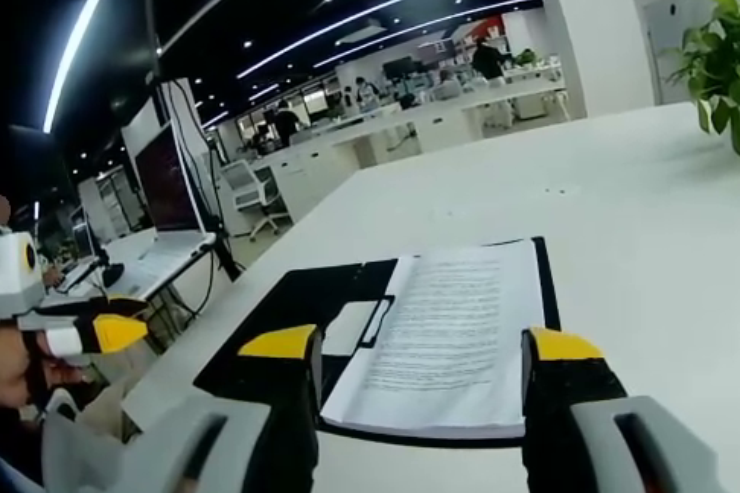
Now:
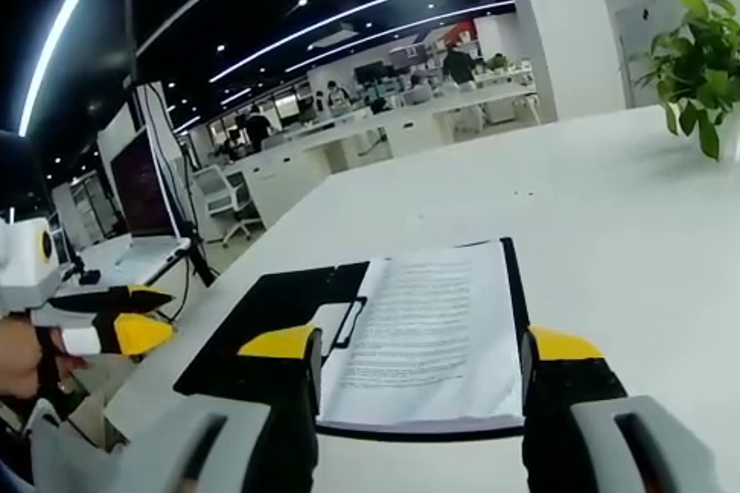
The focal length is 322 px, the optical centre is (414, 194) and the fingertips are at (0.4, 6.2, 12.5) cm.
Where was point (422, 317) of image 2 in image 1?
[450, 317]
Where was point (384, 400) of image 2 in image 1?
[408, 404]
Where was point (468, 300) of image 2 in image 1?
[498, 301]
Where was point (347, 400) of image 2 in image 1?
[370, 403]
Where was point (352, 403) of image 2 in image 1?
[375, 406]
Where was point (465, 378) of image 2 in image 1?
[493, 382]
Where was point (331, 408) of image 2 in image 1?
[352, 410]
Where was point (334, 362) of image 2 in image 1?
[358, 363]
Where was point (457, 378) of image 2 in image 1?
[485, 382]
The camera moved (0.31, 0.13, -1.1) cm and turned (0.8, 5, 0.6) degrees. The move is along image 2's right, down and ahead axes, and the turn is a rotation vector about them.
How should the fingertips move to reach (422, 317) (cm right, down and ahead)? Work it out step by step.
Match in image 1: (450, 317)
Lens distortion: small
Without the rotation = (450, 317) rotated by (-0.8, -5, -0.6) degrees = (423, 321)
Parallax in y = 321 − 317 = 4 px, too small to triangulate
Depth ≈ 36.2 cm
Right of the camera ≈ 0.9 cm
Down from the camera ≈ 14.6 cm
Offset = (right, down, depth) − fingertips = (0.9, 14.6, 36.2) − (0.4, 6.2, 12.5) = (0.5, 8.4, 23.7) cm
Is that point where the fingertips would close? no
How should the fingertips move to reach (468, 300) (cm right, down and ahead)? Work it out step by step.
Match in image 1: (498, 301)
Lens distortion: small
Without the rotation = (498, 301) rotated by (-0.8, -5, -0.6) degrees = (470, 303)
Parallax in y = 303 − 300 = 3 px, too small to triangulate
Depth ≈ 37.0 cm
Right of the camera ≈ 6.5 cm
Down from the camera ≈ 12.8 cm
Offset = (right, down, depth) − fingertips = (6.5, 12.8, 37.0) − (0.4, 6.2, 12.5) = (6.1, 6.6, 24.5) cm
Is that point where the fingertips would close? no
